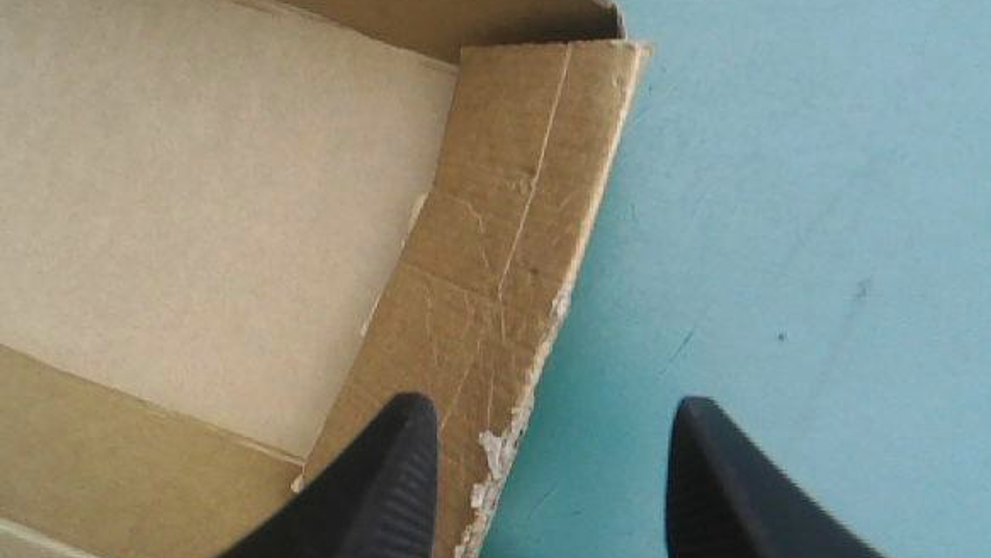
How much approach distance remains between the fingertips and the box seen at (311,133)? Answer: 9.2 inches
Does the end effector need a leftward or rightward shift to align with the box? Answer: left
